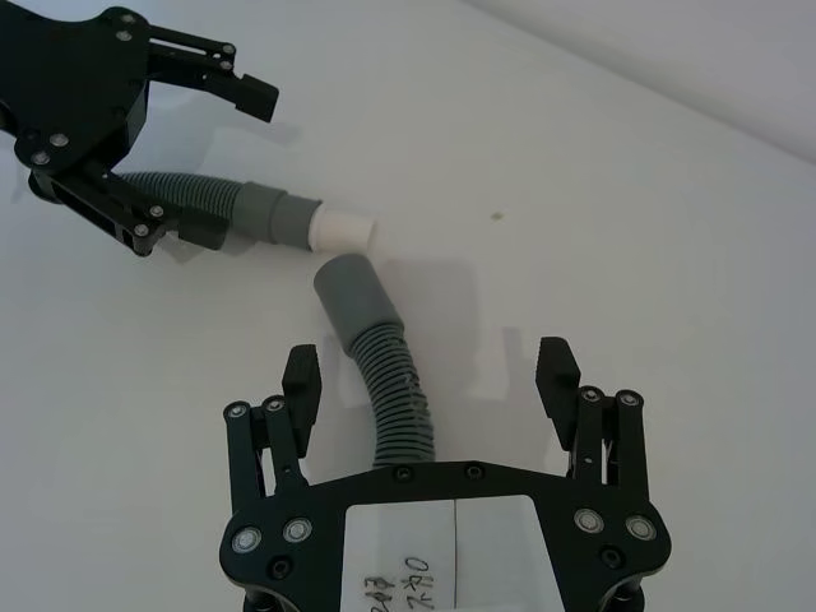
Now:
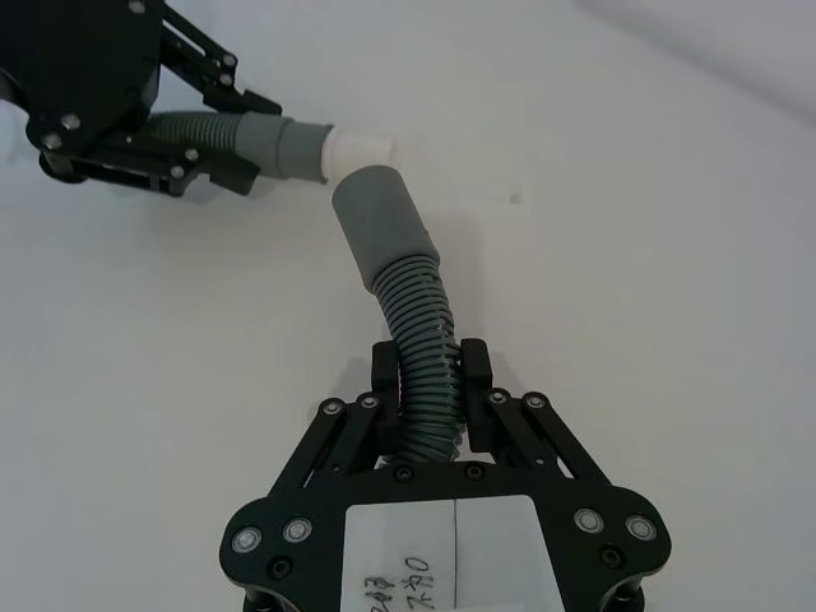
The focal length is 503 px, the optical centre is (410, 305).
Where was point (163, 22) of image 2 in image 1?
moved
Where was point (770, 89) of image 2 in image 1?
[676, 173]
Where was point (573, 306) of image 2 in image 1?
[519, 348]
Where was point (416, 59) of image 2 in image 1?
[388, 146]
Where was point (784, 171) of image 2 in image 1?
[690, 237]
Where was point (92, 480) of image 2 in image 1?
[100, 503]
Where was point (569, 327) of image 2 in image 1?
[516, 365]
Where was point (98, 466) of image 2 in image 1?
[106, 490]
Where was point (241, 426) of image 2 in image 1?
hidden
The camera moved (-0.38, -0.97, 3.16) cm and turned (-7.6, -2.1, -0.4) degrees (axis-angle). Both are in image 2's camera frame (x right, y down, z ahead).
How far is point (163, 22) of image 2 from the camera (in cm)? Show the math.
In image 1: it moved, so can't triangulate
Estimated depth ≈ 17.5 cm
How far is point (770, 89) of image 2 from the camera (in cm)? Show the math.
In image 1: (676, 173)
Lens distortion: small
Without the rotation = (676, 173) rotated by (7.6, 2.1, 0.4) degrees = (714, 97)
Parallax in x = 714 - 770 = -56 px
Pixels from centre = 714 - 410 = 304 px
Depth = (focal length × move right - pixels from centre × move ahead) / parallax = (503 × (-0.38) - 304 × 3.16) / (-56) = (-191.14 - 960.64) / (-56) = -1151.78 / (-56) = 20.6 cm
